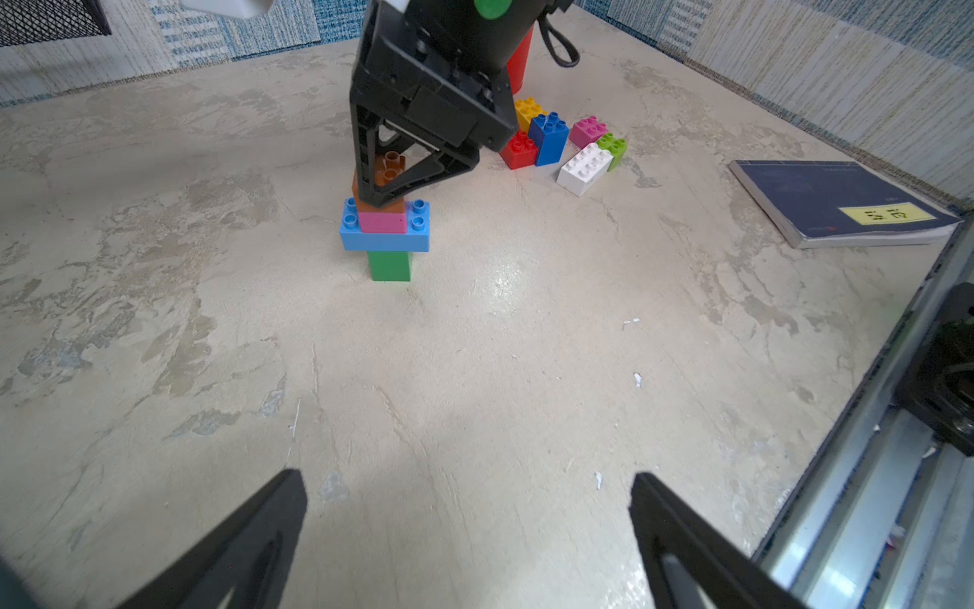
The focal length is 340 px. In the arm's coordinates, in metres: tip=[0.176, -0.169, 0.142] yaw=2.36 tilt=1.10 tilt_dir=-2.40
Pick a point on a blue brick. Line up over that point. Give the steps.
Blue brick: pixel (549, 130)
Going straight down, the gripper lands at: (454, 526)
Gap right in the picture ≈ 0.089 m
Gap up in the picture ≈ 0.331 m
Picture right, in the arm's axes = (cos(yaw), sin(yaw)) = (cos(2.36), sin(2.36)) = (-0.710, 0.704)
Picture up, in the arm's axes = (-sin(yaw), cos(yaw)) = (-0.704, -0.710)
Move = gap right · picture right + gap up · picture up = 0.089 · (-0.710, 0.704) + 0.331 · (-0.704, -0.710) = (-0.296, -0.172) m
Goal = tip + move = (0.176, -0.169) + (-0.296, -0.172) = (-0.120, -0.341) m
Length of the move = √((-0.296)² + (-0.172)²) = 0.342 m
Lined up before the move (within 0.02 m)? 0.342 ≥ 0.02, so no
